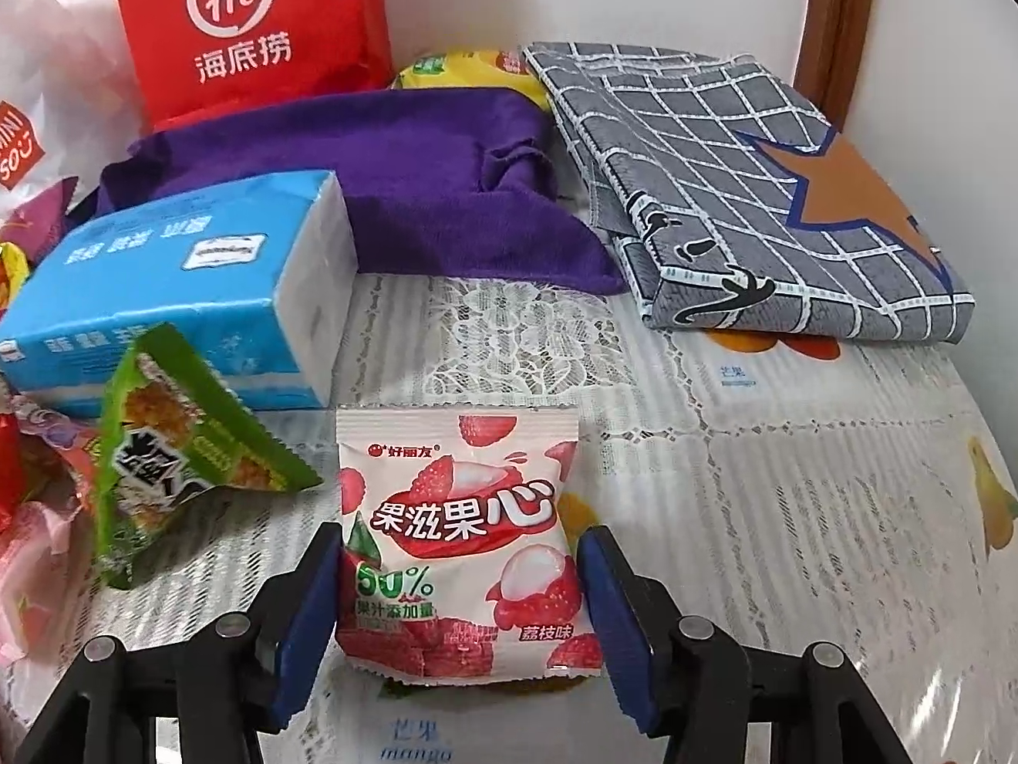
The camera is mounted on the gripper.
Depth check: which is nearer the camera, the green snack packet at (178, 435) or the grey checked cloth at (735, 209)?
The green snack packet
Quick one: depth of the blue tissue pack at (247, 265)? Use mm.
125 mm
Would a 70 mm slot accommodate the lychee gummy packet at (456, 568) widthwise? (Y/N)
Y
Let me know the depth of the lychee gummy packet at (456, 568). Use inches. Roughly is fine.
4 in
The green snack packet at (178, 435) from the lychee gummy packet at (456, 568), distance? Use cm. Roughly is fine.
7 cm
